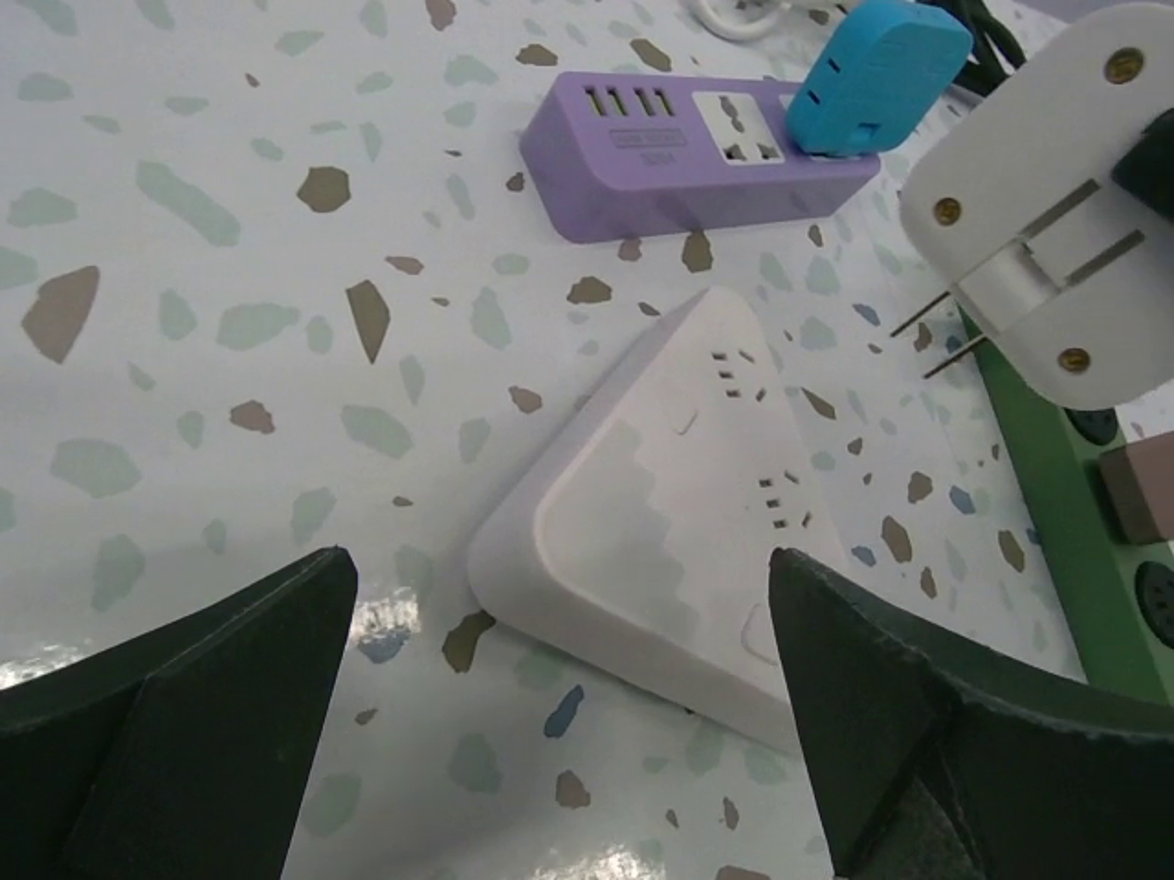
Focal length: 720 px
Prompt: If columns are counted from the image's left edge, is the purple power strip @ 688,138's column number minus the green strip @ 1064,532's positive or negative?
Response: Negative

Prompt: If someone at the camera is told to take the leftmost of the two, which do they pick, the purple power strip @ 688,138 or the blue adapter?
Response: The purple power strip

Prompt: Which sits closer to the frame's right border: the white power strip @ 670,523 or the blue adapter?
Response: The blue adapter

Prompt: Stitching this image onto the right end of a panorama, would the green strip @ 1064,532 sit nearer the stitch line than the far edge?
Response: No

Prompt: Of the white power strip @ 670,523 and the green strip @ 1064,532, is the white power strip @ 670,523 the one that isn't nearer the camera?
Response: No

